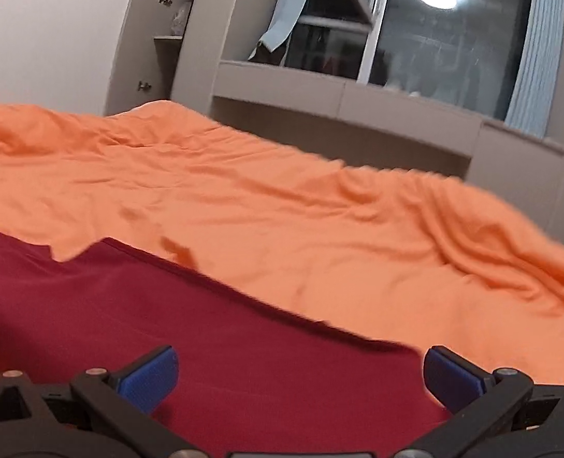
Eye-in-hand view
- point-to-point distance the dark red garment @ (173, 327)–the orange bedsheet @ (298, 218): 49 cm
- depth of the dark red garment @ (173, 327): 32 cm
- distance between the surface at (325, 27) and the surface at (197, 225): 231 cm
- the surface at (276, 303)–the surface at (524, 441) distance: 38 cm
- depth offset the orange bedsheet @ (298, 218) relative to the surface at (276, 303): 35 cm
- the surface at (156, 280) → the surface at (367, 435) length: 26 cm
- the surface at (325, 27) distance from lens: 240 cm
